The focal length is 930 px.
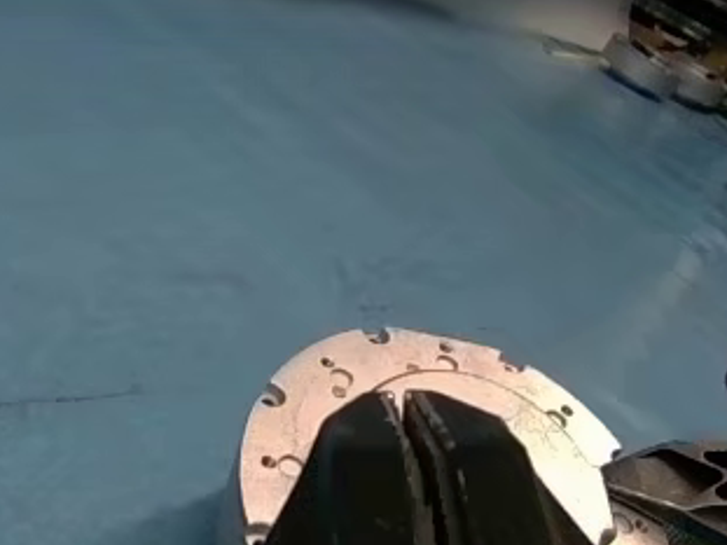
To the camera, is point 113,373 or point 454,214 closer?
point 113,373

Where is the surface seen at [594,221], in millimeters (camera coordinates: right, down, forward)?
(135, -29, 549)

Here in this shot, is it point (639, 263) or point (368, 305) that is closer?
point (368, 305)

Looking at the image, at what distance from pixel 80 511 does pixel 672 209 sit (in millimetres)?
528

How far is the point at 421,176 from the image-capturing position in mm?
488

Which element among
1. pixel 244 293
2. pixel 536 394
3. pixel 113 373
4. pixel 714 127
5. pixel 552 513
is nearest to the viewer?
pixel 552 513

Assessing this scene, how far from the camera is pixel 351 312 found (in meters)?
0.339

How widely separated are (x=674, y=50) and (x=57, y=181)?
813mm

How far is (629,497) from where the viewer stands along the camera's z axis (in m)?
0.192

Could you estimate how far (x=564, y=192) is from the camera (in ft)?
1.866

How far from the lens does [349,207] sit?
418 mm

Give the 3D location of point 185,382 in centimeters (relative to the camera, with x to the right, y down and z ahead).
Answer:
(-5.1, 3.2, 26.2)

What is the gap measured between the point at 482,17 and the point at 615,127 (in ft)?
0.716

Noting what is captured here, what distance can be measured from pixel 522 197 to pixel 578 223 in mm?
36

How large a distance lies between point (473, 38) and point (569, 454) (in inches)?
27.09

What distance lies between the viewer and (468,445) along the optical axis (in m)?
0.081

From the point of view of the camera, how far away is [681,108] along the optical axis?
956 mm

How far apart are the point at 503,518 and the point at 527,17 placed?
0.952 m

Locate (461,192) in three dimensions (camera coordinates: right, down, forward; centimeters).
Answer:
(5.1, -4.1, 49.3)

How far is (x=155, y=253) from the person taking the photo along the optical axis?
0.315 m

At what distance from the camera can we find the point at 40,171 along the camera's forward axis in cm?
33.1

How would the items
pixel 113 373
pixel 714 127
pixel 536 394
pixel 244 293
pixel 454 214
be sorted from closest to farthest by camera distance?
pixel 536 394 < pixel 113 373 < pixel 244 293 < pixel 454 214 < pixel 714 127
